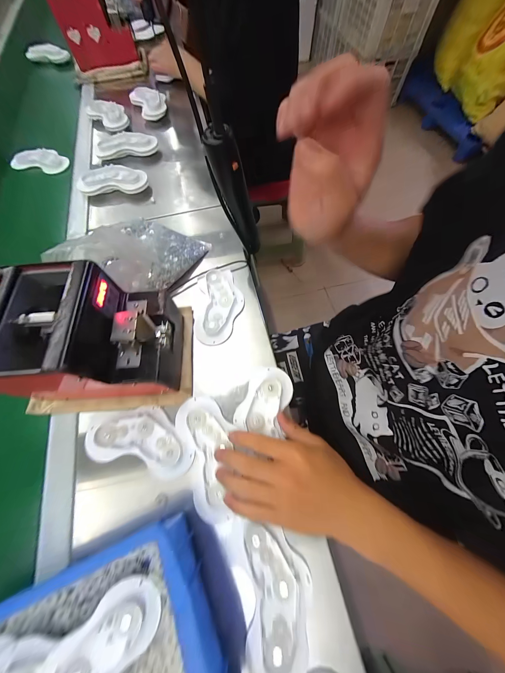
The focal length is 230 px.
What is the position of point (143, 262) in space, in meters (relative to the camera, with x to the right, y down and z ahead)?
(-0.180, -0.122, 0.378)

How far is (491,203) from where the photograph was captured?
238 millimetres

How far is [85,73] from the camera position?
719 millimetres

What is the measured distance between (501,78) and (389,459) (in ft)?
8.02

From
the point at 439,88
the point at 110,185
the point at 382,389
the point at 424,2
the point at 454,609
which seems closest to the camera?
the point at 454,609

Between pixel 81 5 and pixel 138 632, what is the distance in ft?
4.33

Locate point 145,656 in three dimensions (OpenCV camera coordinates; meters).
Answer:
(-0.105, 0.316, 0.231)

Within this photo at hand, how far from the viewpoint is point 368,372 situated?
0.37m

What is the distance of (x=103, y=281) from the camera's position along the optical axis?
0.26m

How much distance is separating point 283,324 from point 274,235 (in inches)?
21.94

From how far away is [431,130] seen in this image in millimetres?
1792

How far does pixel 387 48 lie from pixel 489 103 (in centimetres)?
80.8

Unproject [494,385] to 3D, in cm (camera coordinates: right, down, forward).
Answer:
(19.8, 4.0, 18.8)

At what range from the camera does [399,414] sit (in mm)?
299

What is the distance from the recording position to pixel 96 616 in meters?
0.23

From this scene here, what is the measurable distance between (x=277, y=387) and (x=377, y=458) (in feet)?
0.63

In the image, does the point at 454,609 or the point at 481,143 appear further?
the point at 481,143

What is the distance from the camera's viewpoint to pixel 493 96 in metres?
1.46

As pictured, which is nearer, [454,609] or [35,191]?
[454,609]

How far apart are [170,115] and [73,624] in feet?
3.27

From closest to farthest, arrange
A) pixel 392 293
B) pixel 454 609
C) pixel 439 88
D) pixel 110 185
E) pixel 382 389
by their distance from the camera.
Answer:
1. pixel 454 609
2. pixel 382 389
3. pixel 392 293
4. pixel 110 185
5. pixel 439 88

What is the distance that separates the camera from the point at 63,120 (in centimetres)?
99.3
